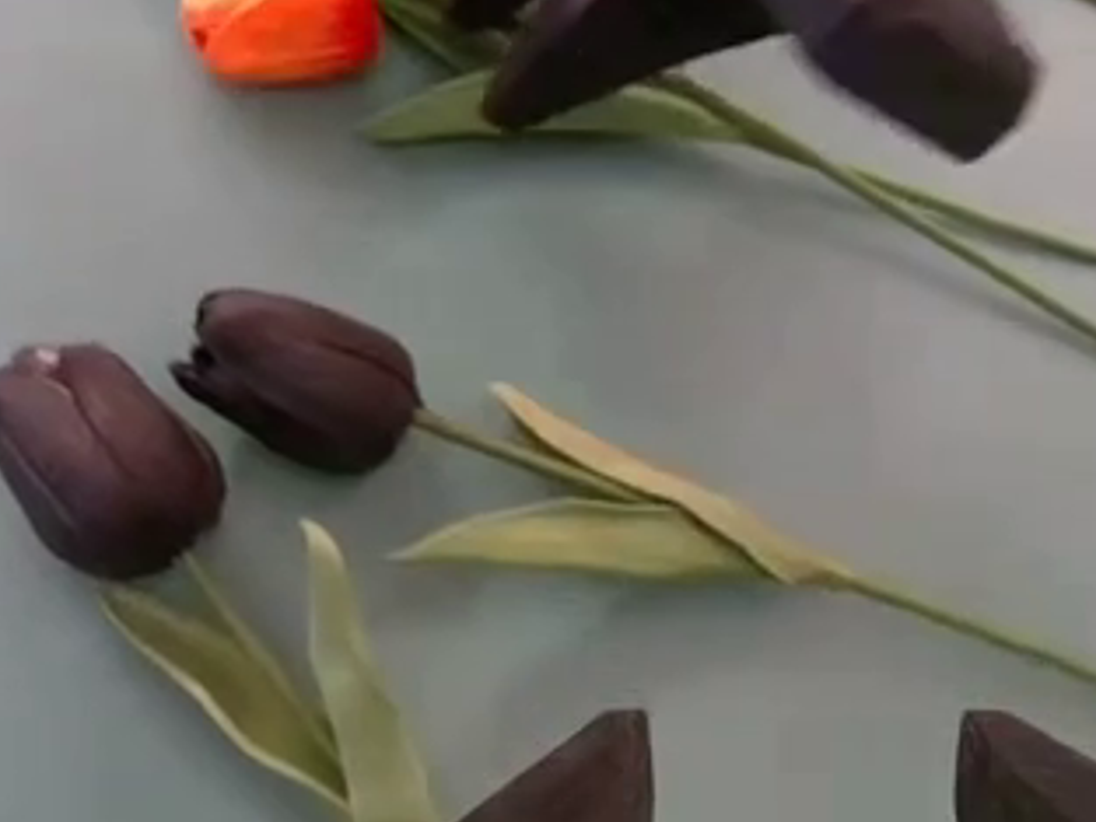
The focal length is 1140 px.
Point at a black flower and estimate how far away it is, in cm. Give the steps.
Pixel: (113, 473)
Endpoints: (19, 353), (173, 557)
Size in the image = sqrt((173 - 19)^2 + (557 - 353)^2) = 256 px
Actual size ≈ 4.6 cm
Distance from the camera = focal length * actual size / size in the image = 1140 * 4.6 / 256 = 20.5 cm
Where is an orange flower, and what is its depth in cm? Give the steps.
Pixel: (274, 8)
Endpoints: (180, 8), (376, 8)
Size in the image = 376 - 180 = 196 px
Actual size ≈ 4.3 cm
Distance from the camera = focal length * actual size / size in the image = 1140 * 4.3 / 196 = 25.0 cm
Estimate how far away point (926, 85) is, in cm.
18.0
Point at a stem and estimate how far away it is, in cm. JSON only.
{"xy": [866, 585], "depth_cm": 28.4}
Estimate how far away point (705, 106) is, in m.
0.311
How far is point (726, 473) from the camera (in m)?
0.286
